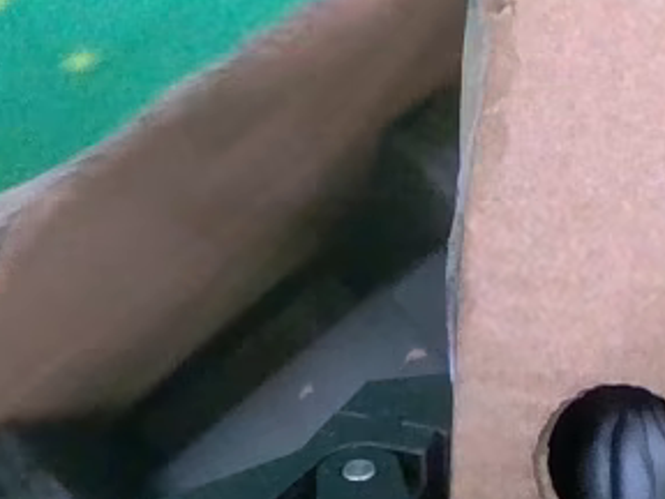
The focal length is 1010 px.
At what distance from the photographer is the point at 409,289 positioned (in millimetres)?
554

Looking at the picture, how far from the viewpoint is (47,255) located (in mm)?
366

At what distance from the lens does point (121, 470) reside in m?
0.531

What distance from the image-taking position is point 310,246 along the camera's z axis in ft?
1.811

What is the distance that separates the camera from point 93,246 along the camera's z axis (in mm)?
387

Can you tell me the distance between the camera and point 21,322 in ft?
1.299

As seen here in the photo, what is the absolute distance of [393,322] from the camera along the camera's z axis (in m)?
0.554

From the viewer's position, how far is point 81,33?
57.9 cm
